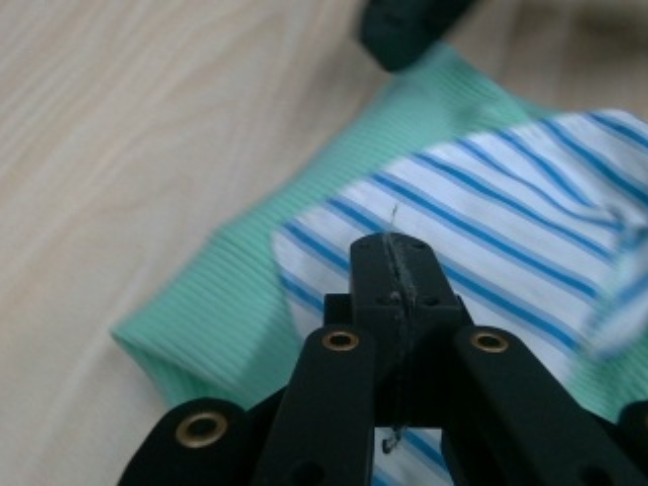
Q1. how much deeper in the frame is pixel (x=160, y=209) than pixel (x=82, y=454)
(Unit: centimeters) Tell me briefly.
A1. Just about 3.4 cm.

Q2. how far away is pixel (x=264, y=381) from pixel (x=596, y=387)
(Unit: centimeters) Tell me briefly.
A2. I'd say 9.6 cm.

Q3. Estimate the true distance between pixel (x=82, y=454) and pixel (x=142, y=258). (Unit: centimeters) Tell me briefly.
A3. ~6.0 cm

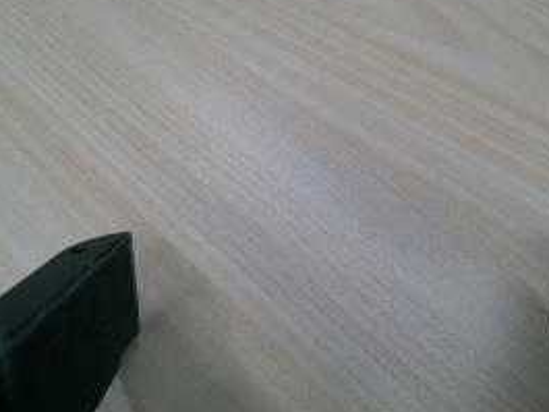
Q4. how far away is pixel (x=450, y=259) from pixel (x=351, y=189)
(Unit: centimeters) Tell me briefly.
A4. I'd say 2.9 cm.

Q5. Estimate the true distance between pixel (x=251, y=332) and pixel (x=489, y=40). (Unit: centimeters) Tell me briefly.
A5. ~11.4 cm

